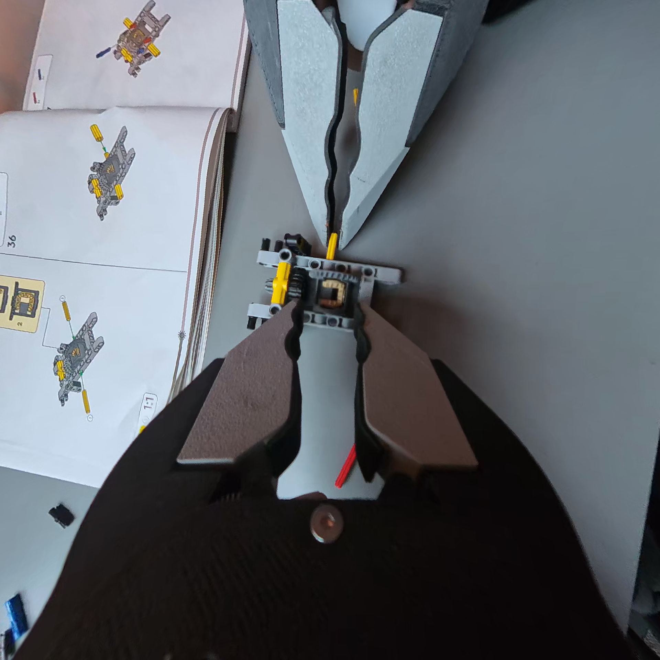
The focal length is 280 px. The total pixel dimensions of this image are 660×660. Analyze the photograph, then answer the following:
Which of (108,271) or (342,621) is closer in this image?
(342,621)

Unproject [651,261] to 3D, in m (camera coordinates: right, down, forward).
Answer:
(0.170, -0.037, 0.147)

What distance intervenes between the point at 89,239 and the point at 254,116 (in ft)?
0.49

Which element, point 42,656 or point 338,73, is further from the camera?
point 338,73

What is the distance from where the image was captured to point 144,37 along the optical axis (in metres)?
0.21

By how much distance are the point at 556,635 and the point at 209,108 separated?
26.9 centimetres

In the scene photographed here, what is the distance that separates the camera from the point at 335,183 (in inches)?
7.16

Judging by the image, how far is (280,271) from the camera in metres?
0.16

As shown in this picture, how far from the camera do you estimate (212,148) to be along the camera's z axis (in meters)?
0.18

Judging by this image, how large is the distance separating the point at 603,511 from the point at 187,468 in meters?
0.19

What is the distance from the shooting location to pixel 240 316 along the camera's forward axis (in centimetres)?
18.2

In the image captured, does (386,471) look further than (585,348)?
No

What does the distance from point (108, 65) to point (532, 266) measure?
0.34 meters

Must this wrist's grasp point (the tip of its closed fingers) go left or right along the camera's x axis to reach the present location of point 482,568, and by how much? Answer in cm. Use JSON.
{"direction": "right", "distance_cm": 2.5}

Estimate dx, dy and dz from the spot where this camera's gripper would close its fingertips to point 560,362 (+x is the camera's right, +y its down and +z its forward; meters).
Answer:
(0.124, 0.032, -0.003)

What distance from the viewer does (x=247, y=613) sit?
0.04m

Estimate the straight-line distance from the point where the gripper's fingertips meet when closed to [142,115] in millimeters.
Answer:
194

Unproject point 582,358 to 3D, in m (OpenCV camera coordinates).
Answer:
(0.134, 0.015, 0.147)

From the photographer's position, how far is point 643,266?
147 millimetres

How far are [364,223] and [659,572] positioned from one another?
1.177 ft

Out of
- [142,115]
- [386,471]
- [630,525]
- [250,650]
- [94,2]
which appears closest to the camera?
[250,650]

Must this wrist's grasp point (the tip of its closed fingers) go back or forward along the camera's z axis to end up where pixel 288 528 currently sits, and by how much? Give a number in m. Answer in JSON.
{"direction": "back", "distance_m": 0.103}

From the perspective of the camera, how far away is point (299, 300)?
0.13 meters

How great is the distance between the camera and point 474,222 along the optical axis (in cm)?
16.4

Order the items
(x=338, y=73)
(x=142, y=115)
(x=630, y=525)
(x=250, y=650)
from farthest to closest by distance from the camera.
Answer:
(x=142, y=115), (x=630, y=525), (x=338, y=73), (x=250, y=650)

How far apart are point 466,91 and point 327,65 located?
11.1 centimetres

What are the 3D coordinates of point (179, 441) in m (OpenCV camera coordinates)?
(-0.037, 0.027, 0.068)
